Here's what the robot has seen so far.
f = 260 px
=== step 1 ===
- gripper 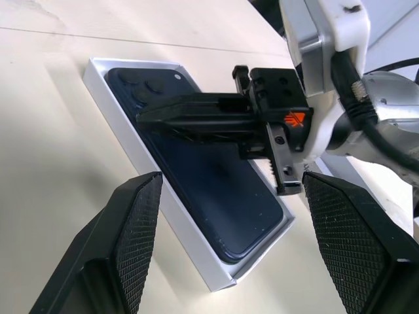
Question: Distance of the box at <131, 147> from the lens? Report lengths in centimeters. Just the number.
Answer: 17.1

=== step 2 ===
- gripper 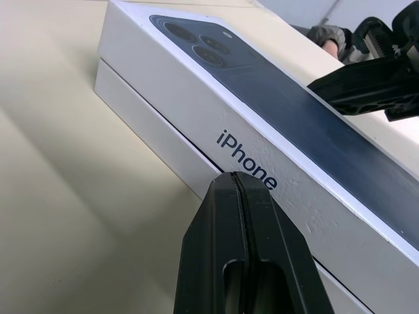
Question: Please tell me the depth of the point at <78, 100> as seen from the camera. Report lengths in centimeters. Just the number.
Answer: 12.9

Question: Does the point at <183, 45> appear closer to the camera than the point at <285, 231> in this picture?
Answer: No

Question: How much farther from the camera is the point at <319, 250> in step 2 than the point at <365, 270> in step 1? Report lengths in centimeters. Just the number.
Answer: 2.5

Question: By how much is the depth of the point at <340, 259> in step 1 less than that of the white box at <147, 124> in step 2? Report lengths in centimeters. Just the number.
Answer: 4.1

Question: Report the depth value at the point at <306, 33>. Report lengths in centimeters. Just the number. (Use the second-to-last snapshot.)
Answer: 10.5

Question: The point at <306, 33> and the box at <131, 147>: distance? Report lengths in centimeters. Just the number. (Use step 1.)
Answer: 12.2

